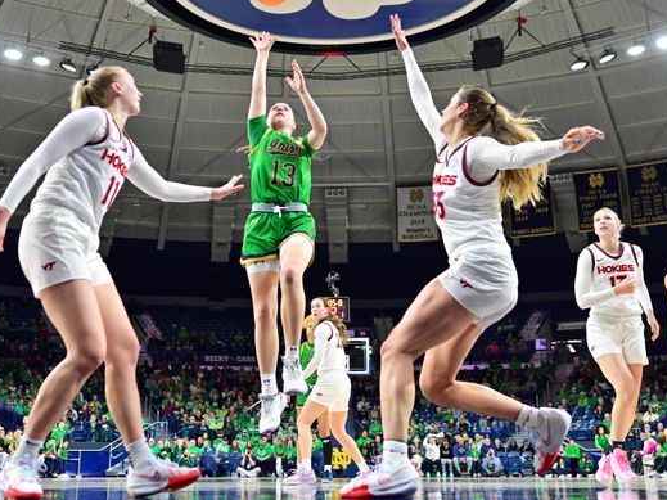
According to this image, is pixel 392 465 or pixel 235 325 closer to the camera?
pixel 392 465

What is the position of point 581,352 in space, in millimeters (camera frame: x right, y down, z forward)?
(9653, 4007, 30050)

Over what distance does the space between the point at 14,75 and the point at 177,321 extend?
42.3 ft

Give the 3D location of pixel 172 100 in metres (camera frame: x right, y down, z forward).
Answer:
(-5.14, -4.77, 23.80)

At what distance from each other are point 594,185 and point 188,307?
17033mm

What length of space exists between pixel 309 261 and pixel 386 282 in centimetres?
2637

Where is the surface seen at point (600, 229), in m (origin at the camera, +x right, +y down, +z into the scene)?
(2.16, -0.17, 6.24)

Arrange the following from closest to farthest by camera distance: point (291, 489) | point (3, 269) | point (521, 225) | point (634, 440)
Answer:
1. point (291, 489)
2. point (634, 440)
3. point (521, 225)
4. point (3, 269)

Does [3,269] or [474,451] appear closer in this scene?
[474,451]

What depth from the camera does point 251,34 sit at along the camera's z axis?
9.22 meters

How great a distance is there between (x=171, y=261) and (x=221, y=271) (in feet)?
7.02

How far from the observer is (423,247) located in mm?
31098

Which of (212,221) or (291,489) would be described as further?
(212,221)

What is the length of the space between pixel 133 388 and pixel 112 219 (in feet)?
84.3

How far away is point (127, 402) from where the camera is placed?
372 centimetres

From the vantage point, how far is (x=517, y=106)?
2416cm

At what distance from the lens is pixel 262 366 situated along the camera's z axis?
576 cm

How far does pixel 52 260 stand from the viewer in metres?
3.35

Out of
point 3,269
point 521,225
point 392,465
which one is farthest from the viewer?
point 3,269

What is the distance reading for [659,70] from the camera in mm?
22864

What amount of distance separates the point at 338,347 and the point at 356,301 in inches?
963

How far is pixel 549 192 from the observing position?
1003 inches

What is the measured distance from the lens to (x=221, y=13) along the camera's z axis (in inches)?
348
